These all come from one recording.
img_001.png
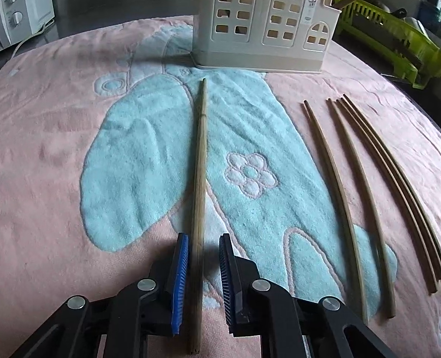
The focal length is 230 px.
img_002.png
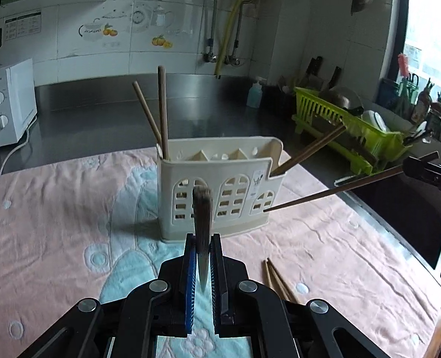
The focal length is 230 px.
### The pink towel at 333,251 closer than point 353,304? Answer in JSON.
{"result": false}

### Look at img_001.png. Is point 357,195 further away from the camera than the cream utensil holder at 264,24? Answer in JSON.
{"result": false}

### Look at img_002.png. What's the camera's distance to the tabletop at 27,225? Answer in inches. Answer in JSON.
{"result_in": 11.4}

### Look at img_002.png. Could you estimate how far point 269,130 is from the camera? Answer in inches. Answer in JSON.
{"result_in": 34.5}

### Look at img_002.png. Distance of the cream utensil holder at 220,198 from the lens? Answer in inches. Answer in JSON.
{"result_in": 12.5}

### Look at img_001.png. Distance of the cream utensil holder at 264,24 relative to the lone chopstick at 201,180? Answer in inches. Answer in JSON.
{"result_in": 7.9}

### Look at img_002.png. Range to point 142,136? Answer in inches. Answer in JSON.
{"result_in": 25.6}

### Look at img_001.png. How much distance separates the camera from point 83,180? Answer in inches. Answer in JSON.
{"result_in": 5.6}

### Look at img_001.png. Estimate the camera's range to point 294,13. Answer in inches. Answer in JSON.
{"result_in": 8.3}

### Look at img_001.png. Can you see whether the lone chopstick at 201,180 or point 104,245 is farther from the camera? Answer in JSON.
{"result": "lone chopstick at 201,180"}

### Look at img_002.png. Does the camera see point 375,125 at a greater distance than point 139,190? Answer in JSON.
{"result": true}

